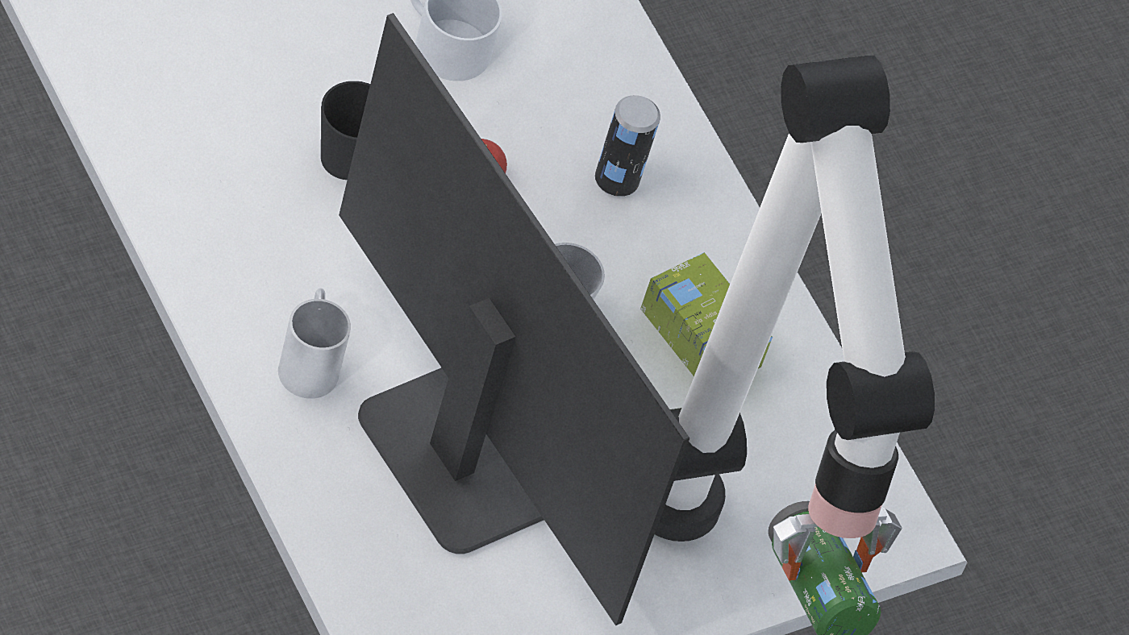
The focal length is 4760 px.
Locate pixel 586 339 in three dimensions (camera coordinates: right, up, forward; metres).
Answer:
(0.023, -0.023, 4.904)

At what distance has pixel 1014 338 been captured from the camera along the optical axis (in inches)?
257.67

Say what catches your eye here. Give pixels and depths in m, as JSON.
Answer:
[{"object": "monitor", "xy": [500, 347], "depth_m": 5.046}, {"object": "mug", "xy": [314, 347], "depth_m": 5.214}]

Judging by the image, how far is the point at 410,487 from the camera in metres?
5.24

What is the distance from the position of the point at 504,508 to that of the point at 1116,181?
5.782 ft

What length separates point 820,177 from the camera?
183.69 inches

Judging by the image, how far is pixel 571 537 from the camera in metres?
5.11

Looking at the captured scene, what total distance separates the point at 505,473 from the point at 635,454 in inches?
15.50

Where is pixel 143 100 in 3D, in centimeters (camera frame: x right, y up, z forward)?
(-48.6, 25.0, 548.5)

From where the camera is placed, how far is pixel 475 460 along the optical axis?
5.24m

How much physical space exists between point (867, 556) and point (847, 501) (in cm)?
12.2

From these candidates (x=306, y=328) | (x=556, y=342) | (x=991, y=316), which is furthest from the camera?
(x=991, y=316)

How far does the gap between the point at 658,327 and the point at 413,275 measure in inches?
13.64

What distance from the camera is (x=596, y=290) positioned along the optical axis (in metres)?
5.34

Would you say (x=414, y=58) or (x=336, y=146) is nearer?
(x=414, y=58)

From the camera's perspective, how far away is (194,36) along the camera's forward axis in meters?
5.55

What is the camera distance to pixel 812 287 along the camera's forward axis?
21.433ft

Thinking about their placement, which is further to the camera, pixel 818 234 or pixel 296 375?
pixel 818 234
